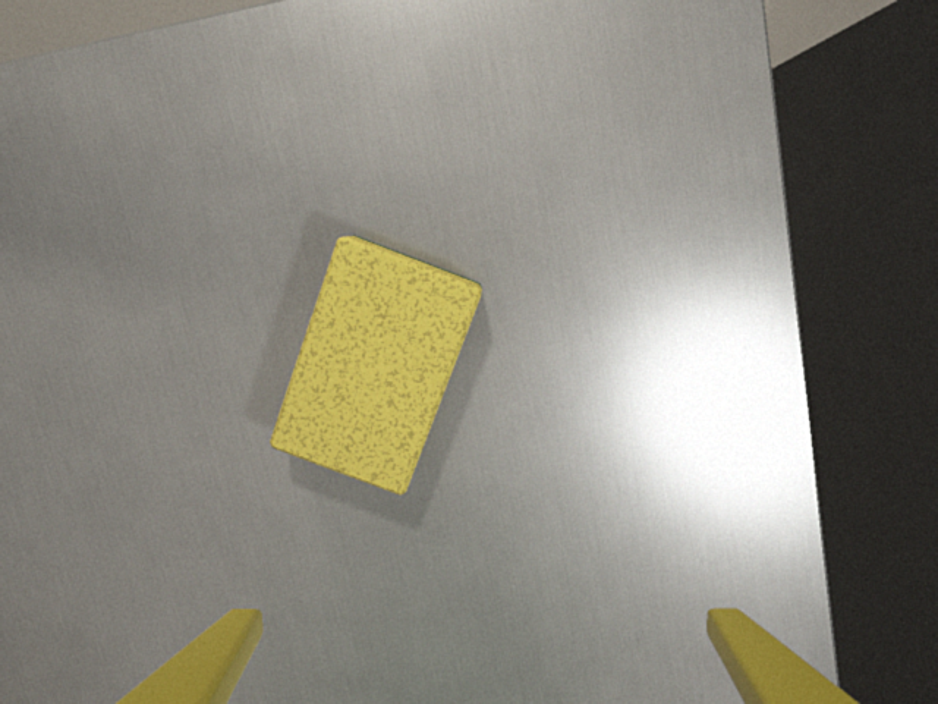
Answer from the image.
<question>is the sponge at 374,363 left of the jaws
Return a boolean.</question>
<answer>true</answer>
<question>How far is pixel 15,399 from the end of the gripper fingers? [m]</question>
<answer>0.367 meters</answer>
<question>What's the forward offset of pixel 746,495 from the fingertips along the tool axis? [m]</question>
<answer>0.251 meters</answer>
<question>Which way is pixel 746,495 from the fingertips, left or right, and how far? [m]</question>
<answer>right 0.145 meters</answer>
